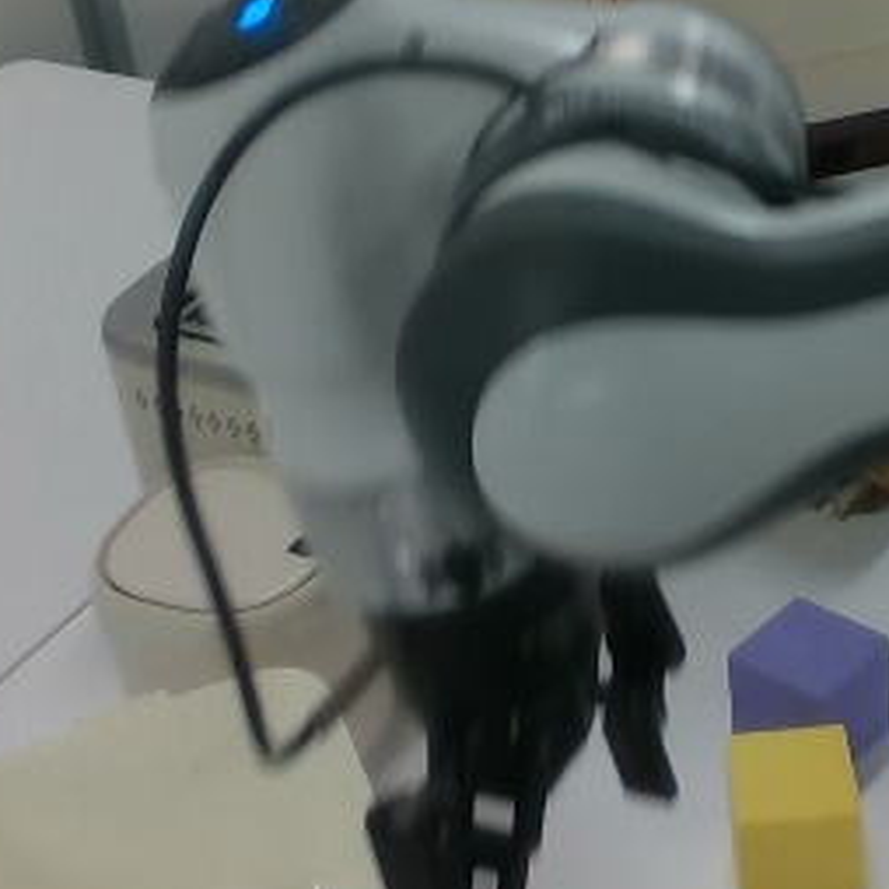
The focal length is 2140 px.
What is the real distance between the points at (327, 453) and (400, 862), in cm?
14.8
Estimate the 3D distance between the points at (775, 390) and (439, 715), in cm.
23.1
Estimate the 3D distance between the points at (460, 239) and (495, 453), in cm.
5.7
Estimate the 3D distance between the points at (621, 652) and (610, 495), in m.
0.289
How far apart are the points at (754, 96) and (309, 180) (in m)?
0.121
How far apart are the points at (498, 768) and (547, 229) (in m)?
0.254
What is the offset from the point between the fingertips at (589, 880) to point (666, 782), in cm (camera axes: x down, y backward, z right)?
-3.1, -1.9, 2.8
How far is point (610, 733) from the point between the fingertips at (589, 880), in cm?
5.3
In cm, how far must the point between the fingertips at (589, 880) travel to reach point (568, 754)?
6.6
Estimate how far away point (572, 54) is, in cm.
57.1
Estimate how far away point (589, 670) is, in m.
0.714
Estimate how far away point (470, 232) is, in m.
0.521
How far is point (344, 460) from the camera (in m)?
0.612
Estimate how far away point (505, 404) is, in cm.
49.3
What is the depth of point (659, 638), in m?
0.765
